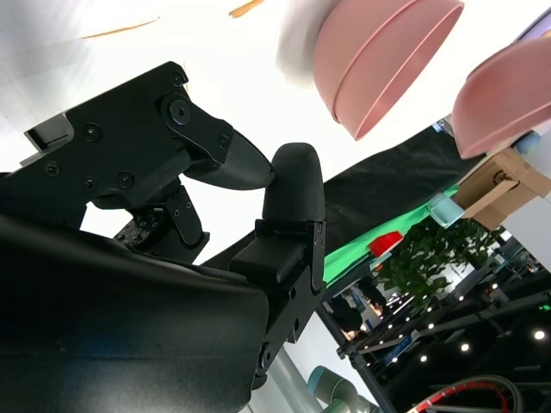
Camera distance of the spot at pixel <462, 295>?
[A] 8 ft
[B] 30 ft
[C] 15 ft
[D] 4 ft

C

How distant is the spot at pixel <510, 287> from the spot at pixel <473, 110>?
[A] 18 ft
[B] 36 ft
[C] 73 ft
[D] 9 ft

A

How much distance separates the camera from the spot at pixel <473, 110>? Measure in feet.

1 ft

